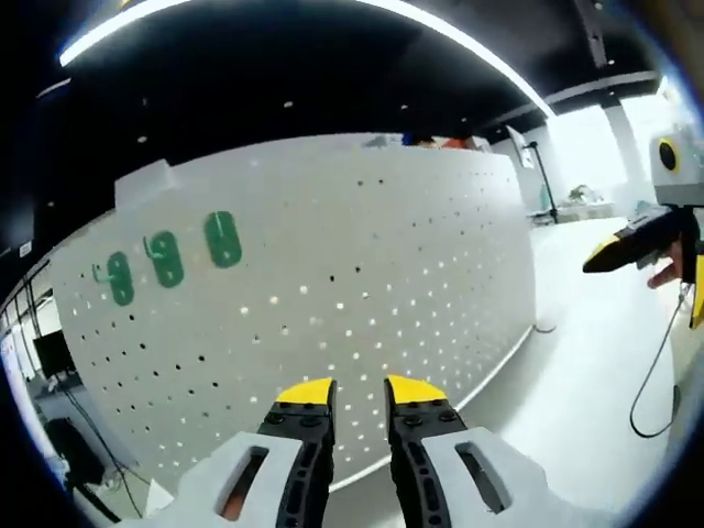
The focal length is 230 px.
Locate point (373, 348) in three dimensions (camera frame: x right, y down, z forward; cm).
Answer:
(1.7, 7.5, 21.7)

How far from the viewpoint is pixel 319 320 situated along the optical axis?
19.3 cm

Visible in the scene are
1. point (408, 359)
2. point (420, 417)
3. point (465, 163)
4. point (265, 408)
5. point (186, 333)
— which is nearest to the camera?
point (420, 417)

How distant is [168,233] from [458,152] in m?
0.348

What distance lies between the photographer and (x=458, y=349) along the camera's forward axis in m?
0.274

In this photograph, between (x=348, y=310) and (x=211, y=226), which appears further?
(x=348, y=310)

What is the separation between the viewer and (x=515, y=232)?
346mm

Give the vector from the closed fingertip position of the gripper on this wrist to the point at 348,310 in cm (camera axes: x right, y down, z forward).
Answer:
(-0.5, -1.5, 8.0)

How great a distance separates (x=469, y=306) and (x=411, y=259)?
11.8 cm

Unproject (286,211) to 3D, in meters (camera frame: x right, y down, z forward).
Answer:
(-0.057, -0.047, 0.180)

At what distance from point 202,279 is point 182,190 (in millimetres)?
75

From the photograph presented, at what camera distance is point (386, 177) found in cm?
22.2

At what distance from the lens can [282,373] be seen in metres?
0.178

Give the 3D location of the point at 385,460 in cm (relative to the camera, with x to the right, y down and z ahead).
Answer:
(3.8, 24.8, 22.9)

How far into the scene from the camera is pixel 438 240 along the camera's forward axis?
0.253m

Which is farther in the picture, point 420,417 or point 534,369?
point 534,369

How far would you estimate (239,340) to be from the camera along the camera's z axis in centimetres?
16.3

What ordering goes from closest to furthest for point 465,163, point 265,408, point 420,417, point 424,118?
point 420,417, point 265,408, point 465,163, point 424,118

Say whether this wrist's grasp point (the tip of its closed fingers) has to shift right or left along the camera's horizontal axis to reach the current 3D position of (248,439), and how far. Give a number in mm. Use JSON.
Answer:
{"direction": "left", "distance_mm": 30}

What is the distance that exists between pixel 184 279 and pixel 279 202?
99 millimetres

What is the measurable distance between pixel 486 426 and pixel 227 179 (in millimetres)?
408

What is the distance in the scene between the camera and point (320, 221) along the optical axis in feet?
0.634

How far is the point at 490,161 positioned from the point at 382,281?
0.965 feet

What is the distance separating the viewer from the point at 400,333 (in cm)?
23.1

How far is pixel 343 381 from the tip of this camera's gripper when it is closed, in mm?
96

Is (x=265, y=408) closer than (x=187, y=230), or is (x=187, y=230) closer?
(x=187, y=230)

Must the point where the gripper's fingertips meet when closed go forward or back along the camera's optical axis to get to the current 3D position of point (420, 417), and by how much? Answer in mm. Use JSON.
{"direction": "back", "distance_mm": 56}
